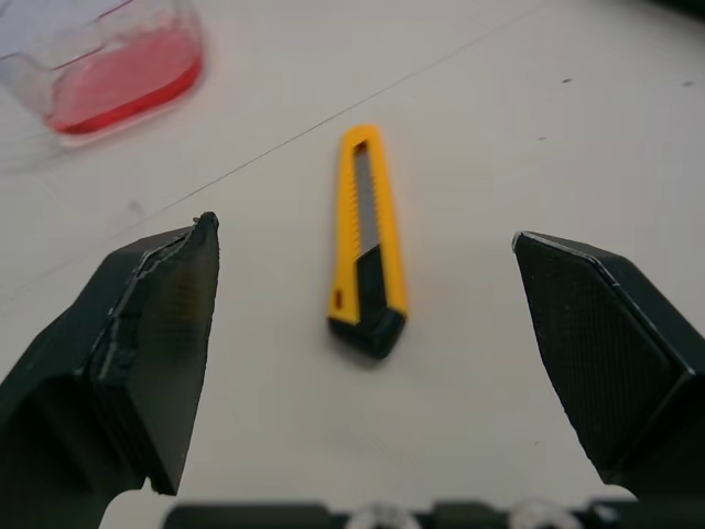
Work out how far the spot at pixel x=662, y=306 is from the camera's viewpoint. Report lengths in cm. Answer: 6.3 centimeters
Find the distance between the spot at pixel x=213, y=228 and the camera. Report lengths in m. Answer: 0.096 meters
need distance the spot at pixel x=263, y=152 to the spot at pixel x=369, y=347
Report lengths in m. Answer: 0.183 meters
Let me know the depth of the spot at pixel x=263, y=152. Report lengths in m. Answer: 0.313 meters
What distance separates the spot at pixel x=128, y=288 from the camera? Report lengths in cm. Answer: 6.3 centimeters
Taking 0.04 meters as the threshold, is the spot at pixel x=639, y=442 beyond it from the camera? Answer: yep
